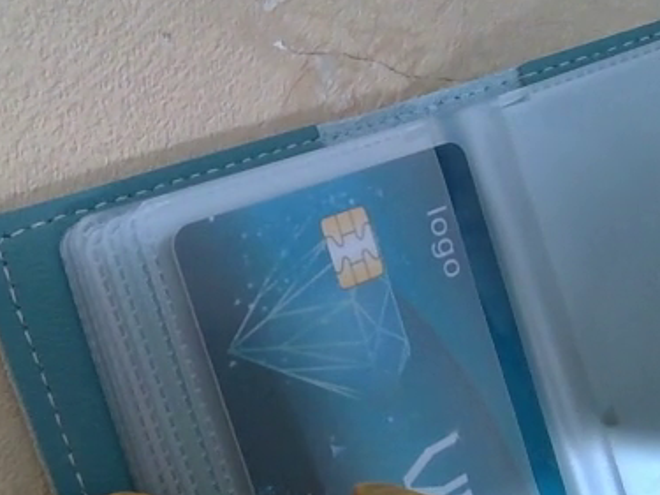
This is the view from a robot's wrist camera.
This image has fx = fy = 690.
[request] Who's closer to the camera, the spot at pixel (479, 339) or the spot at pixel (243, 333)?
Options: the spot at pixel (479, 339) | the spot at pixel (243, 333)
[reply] the spot at pixel (243, 333)
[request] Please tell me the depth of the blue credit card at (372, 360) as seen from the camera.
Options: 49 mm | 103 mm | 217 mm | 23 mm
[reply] 103 mm
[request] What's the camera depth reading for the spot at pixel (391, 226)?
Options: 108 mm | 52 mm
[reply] 108 mm
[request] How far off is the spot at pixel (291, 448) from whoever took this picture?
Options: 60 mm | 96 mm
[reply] 96 mm
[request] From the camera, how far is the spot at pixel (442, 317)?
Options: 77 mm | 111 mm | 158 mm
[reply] 111 mm
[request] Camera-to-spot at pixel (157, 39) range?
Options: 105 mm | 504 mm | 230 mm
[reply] 105 mm
